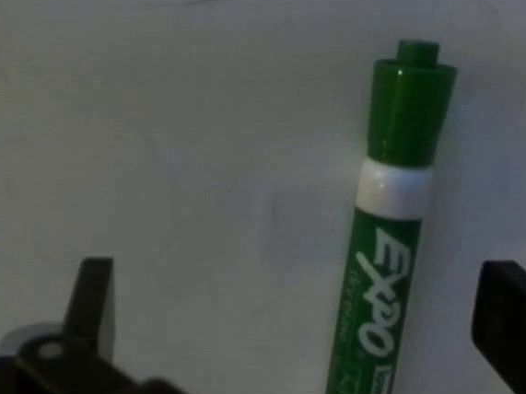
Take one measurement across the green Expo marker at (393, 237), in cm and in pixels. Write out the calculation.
True size ≈ 1.5 cm
Opposite edges: (352, 231), (418, 241)
Size in the image = √((418 − 352)² + (241 − 231)²) = 67 px
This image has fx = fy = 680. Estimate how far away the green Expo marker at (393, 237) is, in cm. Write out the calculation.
Depth = focal length × true size ÷ size in the image = 680 × 1.5 ÷ 67 = 15.2 cm
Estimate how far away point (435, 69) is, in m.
0.151
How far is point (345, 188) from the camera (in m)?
0.176
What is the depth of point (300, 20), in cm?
16.4
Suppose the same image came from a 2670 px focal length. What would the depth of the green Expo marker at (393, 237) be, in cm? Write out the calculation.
Depth = focal length × true size ÷ size in the image = 2670 × 1.5 ÷ 67 = 59.8 cm
